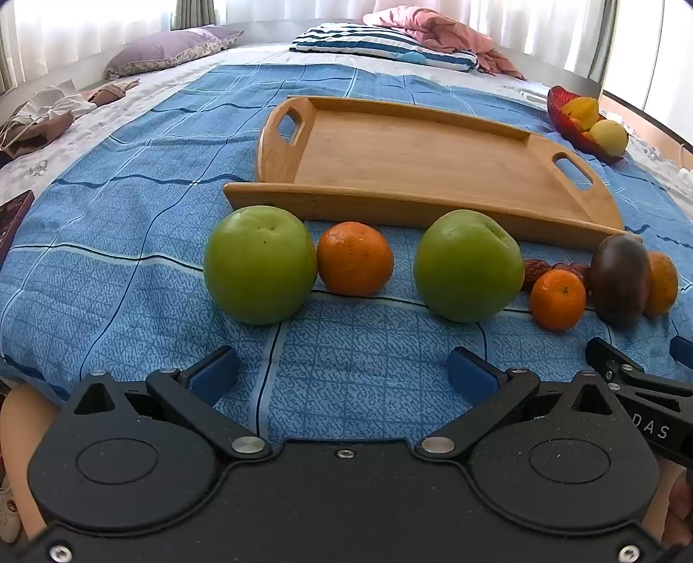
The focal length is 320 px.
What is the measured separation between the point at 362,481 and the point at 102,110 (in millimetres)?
765

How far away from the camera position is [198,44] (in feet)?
3.342

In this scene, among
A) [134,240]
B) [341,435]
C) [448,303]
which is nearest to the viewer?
[341,435]

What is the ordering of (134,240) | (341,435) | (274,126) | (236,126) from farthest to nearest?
(236,126)
(274,126)
(134,240)
(341,435)

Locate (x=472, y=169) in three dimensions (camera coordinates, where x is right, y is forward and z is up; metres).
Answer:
(0.129, 0.297, 0.104)

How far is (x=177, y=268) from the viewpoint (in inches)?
6.86

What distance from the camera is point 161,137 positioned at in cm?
32.4

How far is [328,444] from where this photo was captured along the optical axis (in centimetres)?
6.1

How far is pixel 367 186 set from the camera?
0.252m

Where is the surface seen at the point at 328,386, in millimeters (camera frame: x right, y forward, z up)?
(-7, 136, -50)

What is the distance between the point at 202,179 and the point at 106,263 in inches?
4.67

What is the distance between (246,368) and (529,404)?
116 millimetres

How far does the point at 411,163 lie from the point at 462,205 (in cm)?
10.1

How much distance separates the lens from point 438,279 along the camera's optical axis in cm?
15.1

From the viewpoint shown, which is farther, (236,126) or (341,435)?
(236,126)

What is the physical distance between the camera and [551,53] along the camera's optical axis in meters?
1.215

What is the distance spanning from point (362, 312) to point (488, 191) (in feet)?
0.607

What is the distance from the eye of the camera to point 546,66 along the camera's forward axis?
1.275 meters

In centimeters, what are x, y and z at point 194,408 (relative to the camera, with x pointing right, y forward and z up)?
(-3.7, 6.9, -3.4)

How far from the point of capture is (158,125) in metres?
0.361

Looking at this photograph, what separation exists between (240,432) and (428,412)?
0.304ft

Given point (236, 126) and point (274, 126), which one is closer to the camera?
point (274, 126)

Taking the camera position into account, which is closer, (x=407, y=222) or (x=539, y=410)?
(x=539, y=410)
